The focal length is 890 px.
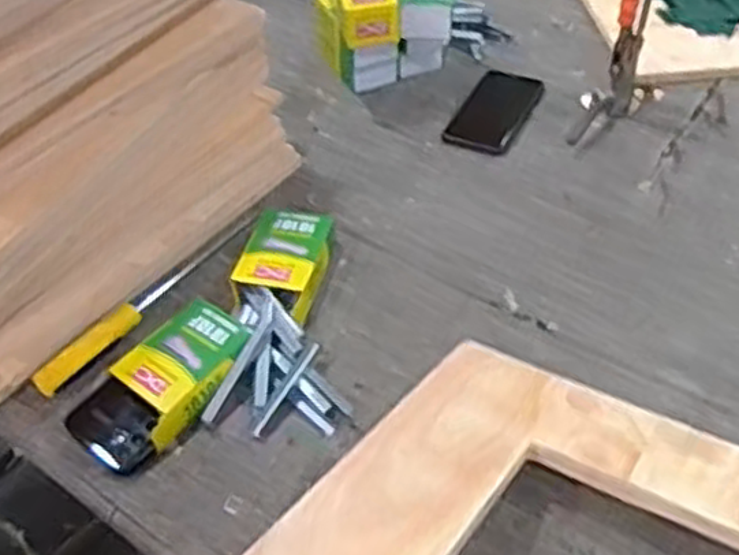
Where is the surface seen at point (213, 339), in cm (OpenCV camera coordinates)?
(-14.0, 5.4, 80.1)

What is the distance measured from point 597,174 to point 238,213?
1.300ft

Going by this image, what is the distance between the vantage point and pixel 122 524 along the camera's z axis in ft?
2.31

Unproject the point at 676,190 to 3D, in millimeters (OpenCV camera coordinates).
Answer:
(328, -95, 967)

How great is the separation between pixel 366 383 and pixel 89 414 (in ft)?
0.79

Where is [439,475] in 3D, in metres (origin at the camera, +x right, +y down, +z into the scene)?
(0.048, 0.137, 0.644)

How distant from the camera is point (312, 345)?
2.677ft

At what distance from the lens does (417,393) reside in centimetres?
72.1

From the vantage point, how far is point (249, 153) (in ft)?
3.17

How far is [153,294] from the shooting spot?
87.4 centimetres

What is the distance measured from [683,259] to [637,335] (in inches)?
4.75

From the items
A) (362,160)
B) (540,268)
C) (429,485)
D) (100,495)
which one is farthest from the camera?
(362,160)

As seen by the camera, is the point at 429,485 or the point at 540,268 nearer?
the point at 429,485

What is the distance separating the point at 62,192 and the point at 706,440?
0.58 m

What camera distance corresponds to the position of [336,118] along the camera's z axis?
1086mm

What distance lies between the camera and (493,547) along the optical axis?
68.9 centimetres

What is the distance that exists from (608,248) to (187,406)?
0.44 metres

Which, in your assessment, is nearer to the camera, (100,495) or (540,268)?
(100,495)

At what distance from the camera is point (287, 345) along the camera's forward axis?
81.0cm

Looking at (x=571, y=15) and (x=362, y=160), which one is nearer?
(x=362, y=160)

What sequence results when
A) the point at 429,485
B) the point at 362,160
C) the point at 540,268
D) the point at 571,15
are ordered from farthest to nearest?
the point at 571,15
the point at 362,160
the point at 540,268
the point at 429,485

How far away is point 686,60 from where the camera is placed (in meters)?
1.13

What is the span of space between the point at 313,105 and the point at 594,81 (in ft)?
1.17
